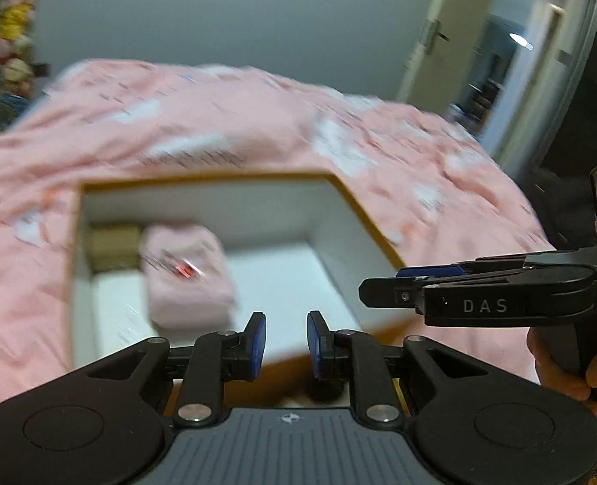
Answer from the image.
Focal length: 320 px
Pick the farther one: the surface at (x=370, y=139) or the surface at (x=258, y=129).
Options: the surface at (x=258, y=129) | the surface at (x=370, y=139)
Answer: the surface at (x=370, y=139)
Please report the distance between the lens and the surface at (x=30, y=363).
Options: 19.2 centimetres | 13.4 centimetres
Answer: 19.2 centimetres
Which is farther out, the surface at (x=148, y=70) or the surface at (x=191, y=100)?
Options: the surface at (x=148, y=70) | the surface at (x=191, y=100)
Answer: the surface at (x=148, y=70)
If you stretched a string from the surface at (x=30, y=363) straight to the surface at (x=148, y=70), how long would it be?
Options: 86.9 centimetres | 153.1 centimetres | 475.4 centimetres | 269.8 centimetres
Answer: 86.9 centimetres
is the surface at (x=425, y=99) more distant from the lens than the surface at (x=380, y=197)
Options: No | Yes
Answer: Yes
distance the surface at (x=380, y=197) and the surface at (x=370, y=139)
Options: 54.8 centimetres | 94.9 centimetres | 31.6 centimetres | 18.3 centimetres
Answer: 31.6 centimetres
